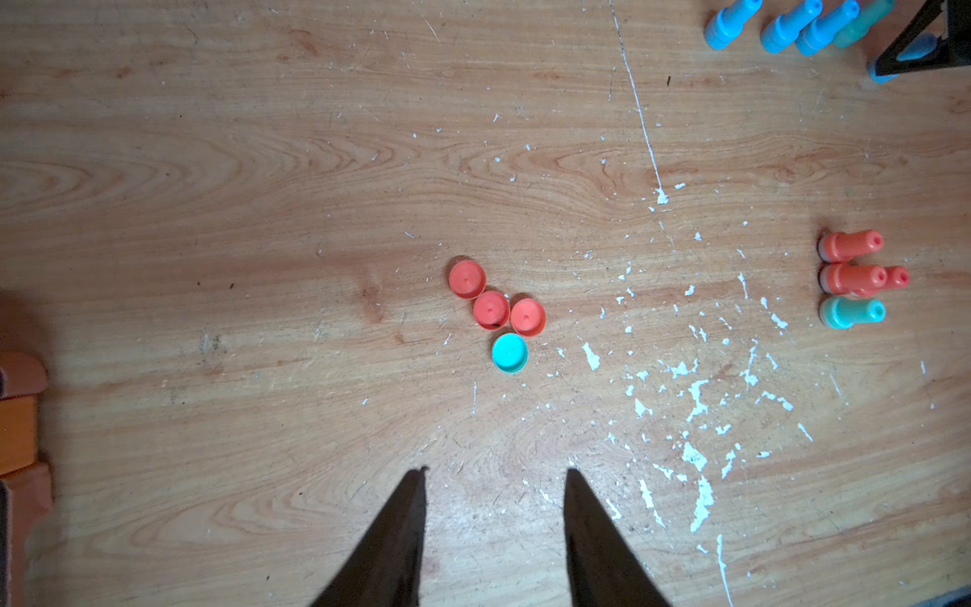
(1) For my lab report, what is the width of the red cap located at <490, 310>? Use cm. Answer in a sentence.
Solution: Edge to edge, the red cap located at <490, 310> spans 2.6 cm.
